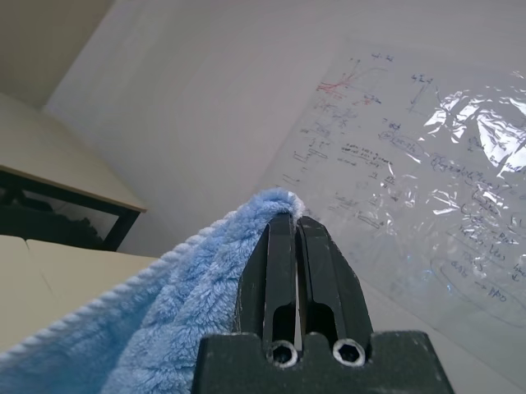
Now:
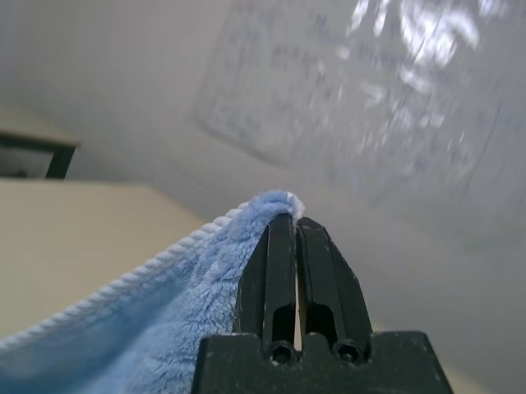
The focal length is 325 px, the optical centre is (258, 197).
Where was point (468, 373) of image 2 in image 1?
out of view
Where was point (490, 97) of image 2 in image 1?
out of view
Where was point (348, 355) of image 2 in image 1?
on the gripper
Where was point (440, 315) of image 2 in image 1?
out of view
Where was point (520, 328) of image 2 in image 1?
out of view
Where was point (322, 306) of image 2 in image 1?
on the gripper
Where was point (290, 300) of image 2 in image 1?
on the gripper
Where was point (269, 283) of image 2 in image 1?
on the gripper
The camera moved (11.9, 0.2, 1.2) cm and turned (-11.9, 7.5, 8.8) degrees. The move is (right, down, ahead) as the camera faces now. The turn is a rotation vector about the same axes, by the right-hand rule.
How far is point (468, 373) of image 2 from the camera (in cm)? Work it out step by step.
In image 1: out of view, so can't triangulate
Depth ~ 95.0 cm
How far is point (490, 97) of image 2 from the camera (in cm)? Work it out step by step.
In image 1: out of view, so can't triangulate
Depth ~ 95.2 cm
